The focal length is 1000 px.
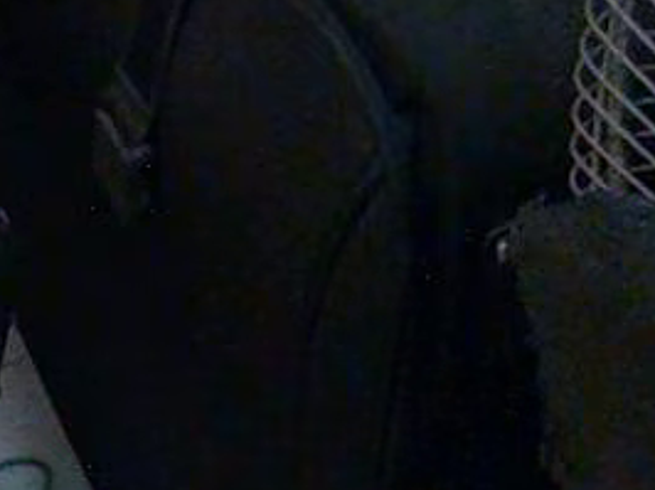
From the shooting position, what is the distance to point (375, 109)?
1.122ft

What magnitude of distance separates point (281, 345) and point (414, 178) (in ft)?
0.379

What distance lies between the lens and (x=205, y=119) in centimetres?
42.6

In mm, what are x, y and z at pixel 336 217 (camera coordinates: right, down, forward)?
(2, -10, 371)

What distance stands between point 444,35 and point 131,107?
0.180m

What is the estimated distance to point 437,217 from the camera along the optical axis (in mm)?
349

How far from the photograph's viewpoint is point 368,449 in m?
0.411

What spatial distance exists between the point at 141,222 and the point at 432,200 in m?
0.208

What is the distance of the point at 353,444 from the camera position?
0.418 metres

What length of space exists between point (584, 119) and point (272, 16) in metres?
0.119

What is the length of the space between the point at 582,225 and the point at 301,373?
0.331m

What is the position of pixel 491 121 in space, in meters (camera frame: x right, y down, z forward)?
(0.054, -0.042, 0.340)

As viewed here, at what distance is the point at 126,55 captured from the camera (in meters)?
0.471

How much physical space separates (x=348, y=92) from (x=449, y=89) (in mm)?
35

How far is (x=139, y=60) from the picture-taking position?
46.1 centimetres

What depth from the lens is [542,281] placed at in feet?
0.335

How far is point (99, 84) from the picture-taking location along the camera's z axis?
0.522 metres

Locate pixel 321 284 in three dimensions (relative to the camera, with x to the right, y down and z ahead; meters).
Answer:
(-0.003, 0.015, 0.391)
